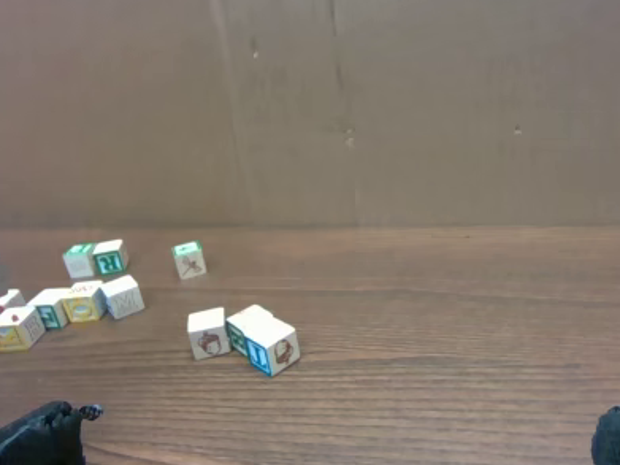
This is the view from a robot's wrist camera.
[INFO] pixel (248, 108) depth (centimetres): 64.2
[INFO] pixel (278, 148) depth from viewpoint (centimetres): 65.1
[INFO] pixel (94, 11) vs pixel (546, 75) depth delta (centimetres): 14.2
